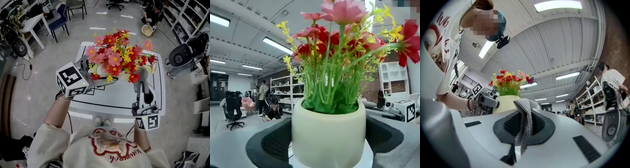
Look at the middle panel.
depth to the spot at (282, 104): 4.2 m
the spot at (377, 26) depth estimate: 1.4 m
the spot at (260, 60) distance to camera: 4.0 m
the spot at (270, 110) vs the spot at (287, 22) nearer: the spot at (287, 22)
